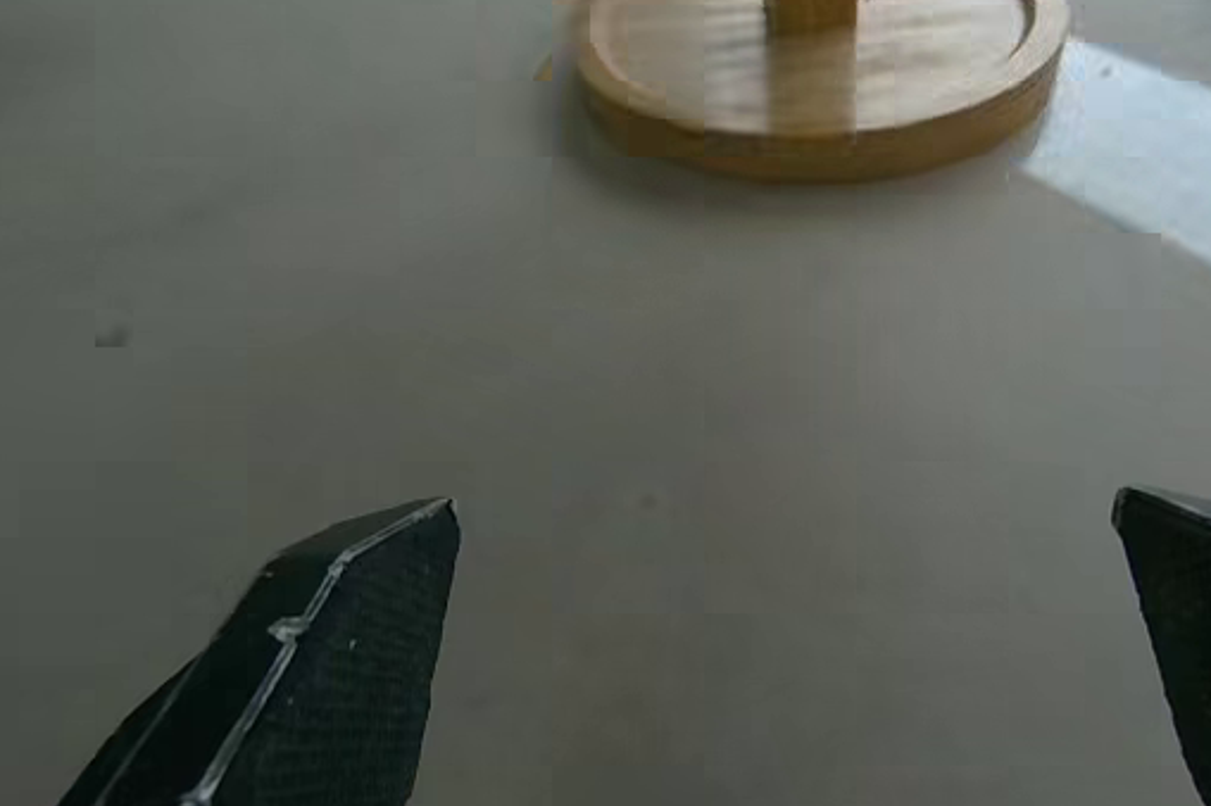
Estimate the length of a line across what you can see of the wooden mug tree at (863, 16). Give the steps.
Physical span ≈ 12.3 cm
Edges: (576, 16), (1067, 16)
Span in the image = 1067 - 576 = 491 px
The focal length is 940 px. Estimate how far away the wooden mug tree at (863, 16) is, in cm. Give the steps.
Depth = focal length · physical span / span in the image = 940 · 12.3 / 491 = 23.5 cm
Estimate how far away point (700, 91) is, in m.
0.22
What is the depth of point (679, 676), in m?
0.12
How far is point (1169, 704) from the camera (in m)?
0.09
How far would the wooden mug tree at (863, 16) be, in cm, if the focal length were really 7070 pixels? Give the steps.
Depth = focal length · physical span / span in the image = 7070 · 12.3 / 491 = 177.1 cm
